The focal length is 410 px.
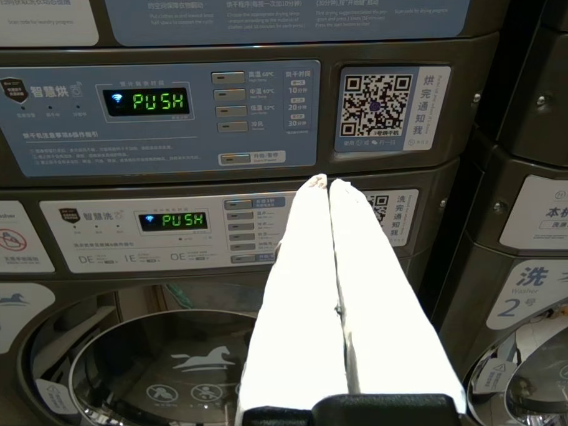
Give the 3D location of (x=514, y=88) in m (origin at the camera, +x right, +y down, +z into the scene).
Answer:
(0.242, -0.132, 0.426)

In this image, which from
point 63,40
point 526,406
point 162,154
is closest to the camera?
point 63,40

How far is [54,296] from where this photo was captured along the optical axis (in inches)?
20.26

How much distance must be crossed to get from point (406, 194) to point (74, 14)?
351mm

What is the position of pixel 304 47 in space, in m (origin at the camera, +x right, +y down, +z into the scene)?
(0.017, -0.137, 0.338)

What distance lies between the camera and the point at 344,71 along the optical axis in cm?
35.6

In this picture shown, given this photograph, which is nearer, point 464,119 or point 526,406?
point 464,119

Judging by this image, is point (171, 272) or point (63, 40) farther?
point (171, 272)

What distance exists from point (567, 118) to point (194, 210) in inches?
15.40

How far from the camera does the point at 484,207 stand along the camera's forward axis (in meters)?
0.51

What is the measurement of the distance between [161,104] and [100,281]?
0.25 metres

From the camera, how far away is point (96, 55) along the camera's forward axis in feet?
1.08

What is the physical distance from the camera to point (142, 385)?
0.68m

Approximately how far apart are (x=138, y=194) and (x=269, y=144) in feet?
0.47

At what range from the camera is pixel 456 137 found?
42.0cm

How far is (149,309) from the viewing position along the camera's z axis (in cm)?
54.7

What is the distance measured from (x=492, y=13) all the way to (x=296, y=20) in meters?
0.17

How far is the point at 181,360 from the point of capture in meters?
0.64

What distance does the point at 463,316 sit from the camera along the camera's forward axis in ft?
2.01

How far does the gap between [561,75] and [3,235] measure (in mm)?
598

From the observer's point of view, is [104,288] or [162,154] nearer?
[162,154]

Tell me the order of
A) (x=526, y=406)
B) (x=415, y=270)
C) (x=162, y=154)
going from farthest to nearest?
(x=526, y=406), (x=415, y=270), (x=162, y=154)

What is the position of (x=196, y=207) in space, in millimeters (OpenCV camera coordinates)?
(-92, -6, 431)
